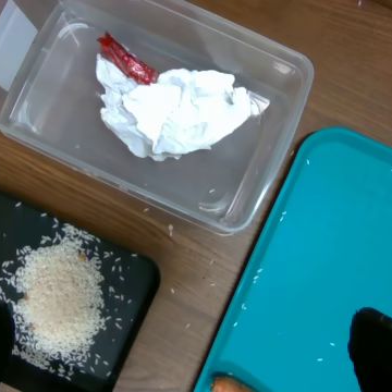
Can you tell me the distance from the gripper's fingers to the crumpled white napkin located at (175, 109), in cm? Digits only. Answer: 32.3
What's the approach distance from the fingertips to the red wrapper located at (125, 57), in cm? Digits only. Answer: 35.2
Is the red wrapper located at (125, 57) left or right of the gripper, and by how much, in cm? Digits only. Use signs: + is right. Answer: -6.4
